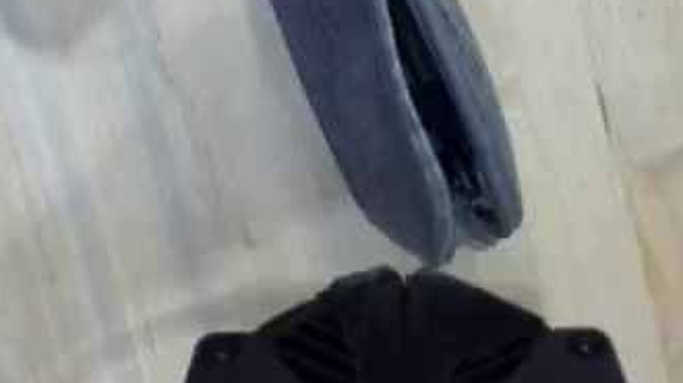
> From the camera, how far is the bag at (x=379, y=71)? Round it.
Depth: 13 inches.
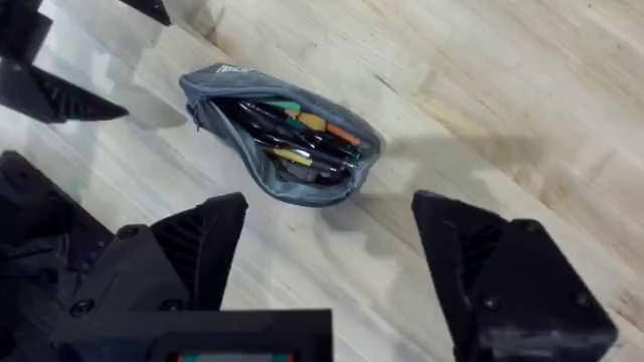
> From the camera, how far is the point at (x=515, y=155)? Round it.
Depth: 16 inches.
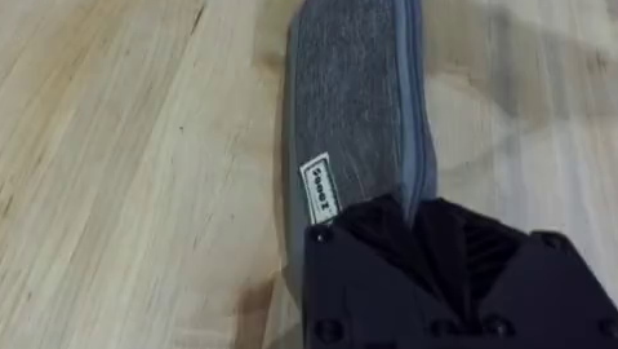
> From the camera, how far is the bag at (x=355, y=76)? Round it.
Depth: 10 inches.
